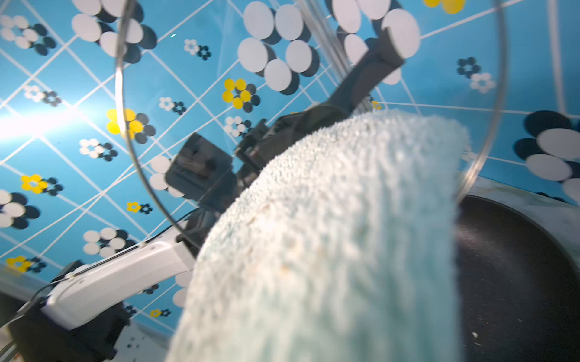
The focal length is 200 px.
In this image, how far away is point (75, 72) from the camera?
1.533ft

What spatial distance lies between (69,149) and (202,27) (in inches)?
17.20

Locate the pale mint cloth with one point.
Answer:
(345, 235)

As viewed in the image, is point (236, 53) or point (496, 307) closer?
point (496, 307)

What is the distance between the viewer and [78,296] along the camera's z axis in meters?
0.251

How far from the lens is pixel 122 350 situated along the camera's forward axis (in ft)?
1.020

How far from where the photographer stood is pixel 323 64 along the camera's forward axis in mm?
639

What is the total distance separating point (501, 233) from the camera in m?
0.352

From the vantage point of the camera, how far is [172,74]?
529mm

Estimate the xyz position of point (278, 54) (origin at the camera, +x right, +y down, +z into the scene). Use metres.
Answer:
(-0.069, -0.336, 0.594)

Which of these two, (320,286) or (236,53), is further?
(236,53)

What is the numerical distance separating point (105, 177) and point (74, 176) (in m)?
0.063

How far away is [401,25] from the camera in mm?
385

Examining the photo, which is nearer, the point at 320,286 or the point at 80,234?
the point at 320,286

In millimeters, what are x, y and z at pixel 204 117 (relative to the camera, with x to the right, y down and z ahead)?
(-278, -162, 580)

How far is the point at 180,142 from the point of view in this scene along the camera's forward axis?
576mm

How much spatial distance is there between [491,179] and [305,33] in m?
0.598

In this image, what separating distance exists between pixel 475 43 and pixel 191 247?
0.507 m
